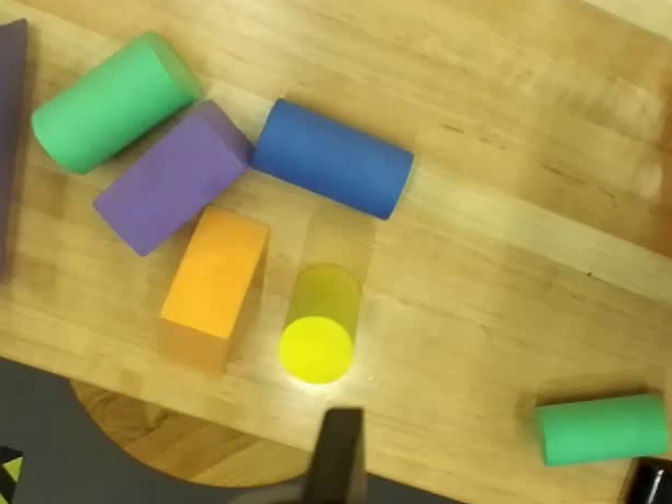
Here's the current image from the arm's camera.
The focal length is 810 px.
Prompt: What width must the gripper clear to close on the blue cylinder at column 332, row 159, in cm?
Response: Roughly 3.6 centimeters.

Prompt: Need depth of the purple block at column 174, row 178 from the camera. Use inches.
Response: I'd say 15.8 inches.

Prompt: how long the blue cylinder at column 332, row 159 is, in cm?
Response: I'd guess 7.3 centimeters.

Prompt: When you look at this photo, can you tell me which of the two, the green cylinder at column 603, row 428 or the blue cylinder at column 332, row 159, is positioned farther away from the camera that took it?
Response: The green cylinder.

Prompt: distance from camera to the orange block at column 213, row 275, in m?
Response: I'd estimate 0.427 meters.

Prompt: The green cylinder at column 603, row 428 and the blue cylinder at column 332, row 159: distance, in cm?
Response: 21.8 centimeters

